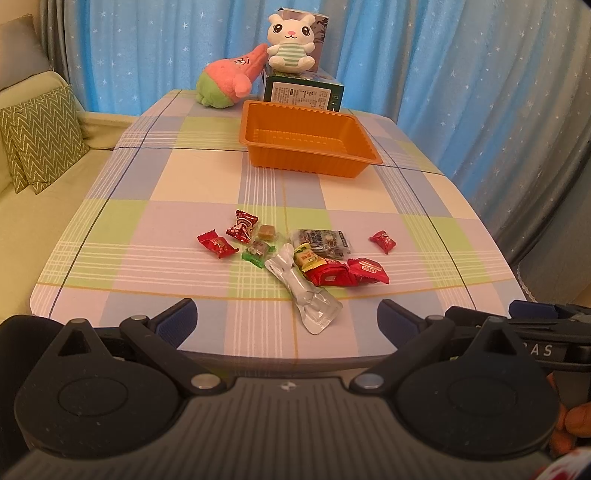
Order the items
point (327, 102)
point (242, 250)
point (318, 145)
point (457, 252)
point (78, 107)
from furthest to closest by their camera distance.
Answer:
point (78, 107)
point (327, 102)
point (318, 145)
point (457, 252)
point (242, 250)

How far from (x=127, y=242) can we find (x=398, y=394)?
38.6 centimetres

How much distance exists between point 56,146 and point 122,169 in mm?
818

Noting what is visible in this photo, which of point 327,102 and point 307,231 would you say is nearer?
point 307,231

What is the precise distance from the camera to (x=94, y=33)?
769mm

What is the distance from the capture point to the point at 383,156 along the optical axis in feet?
2.172

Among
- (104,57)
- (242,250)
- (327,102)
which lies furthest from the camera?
(104,57)

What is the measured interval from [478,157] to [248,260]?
1.173 m

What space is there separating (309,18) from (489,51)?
2.365 feet

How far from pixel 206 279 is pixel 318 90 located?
56.6 cm

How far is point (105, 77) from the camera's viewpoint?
0.964m

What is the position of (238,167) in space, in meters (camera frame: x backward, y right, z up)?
(-0.511, -0.109, 0.138)

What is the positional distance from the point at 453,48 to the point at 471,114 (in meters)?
0.285

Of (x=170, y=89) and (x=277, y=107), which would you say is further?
(x=170, y=89)

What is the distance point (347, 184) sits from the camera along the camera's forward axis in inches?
21.24

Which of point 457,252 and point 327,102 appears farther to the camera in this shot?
point 327,102

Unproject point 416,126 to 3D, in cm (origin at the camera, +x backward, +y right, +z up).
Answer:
(-102.5, 51.0, 47.0)

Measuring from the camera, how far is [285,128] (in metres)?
0.629

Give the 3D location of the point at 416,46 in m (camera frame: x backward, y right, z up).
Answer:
(-0.768, 0.447, 0.702)

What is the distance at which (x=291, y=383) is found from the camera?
2.36 inches

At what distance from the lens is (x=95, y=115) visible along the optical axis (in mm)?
974

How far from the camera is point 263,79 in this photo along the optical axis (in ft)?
2.254

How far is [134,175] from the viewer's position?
441mm
